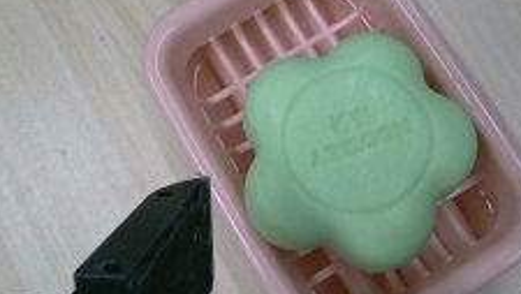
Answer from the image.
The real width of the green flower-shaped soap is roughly 0.059m.
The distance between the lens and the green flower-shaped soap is 0.128m.
